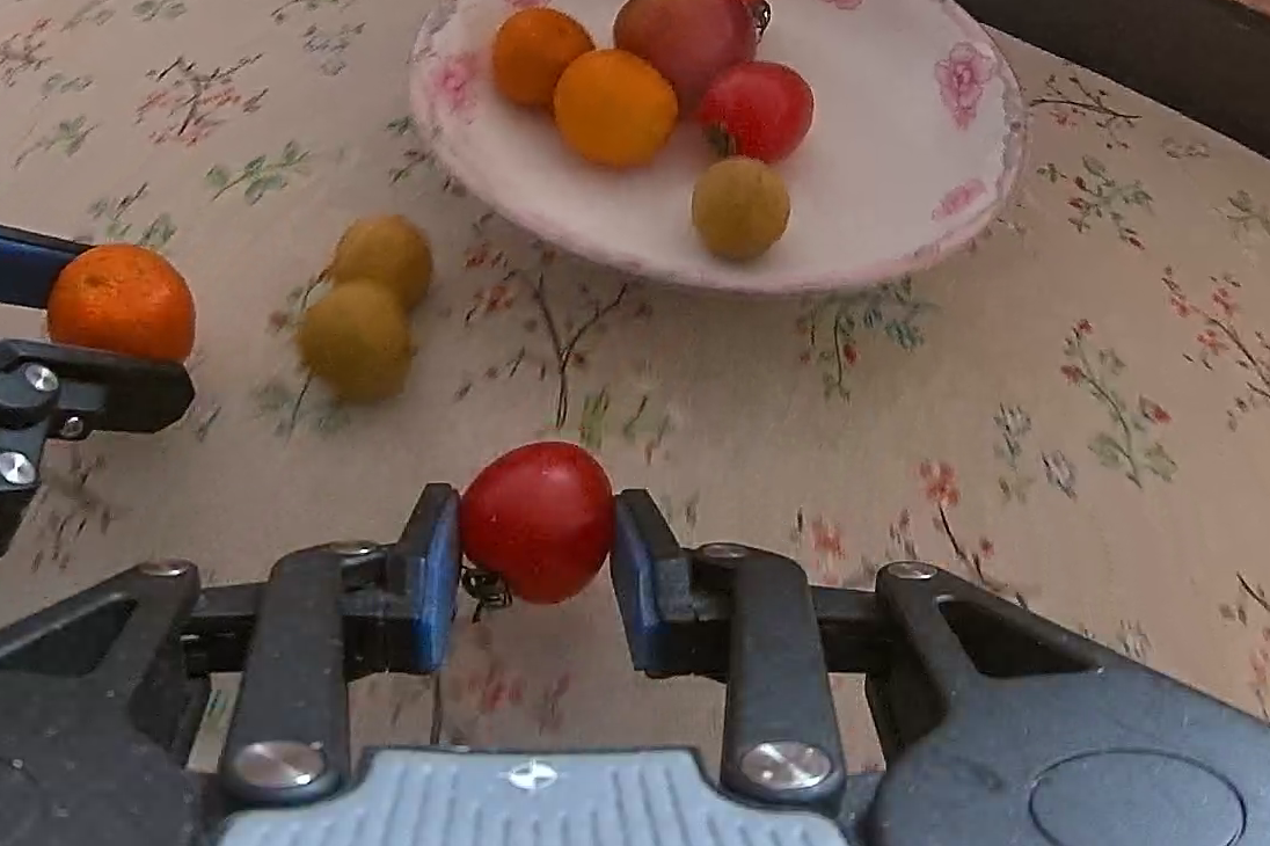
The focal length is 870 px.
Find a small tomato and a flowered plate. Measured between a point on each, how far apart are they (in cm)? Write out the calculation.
Small tomato: pixel (538, 520), depth ≈ 13.2 cm
Flowered plate: pixel (929, 199), depth ≈ 22.2 cm
Difference across the image ≈ 12.7 cm
Depth difference = 22.2 − 13.2 = 9.0 cm
Straight-line distance = √(difference across the image² + depth difference²) = √(12.7² + 9.0²) = 15.6 cm
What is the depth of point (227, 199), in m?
0.257
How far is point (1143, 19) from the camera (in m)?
0.255
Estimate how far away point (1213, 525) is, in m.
0.166
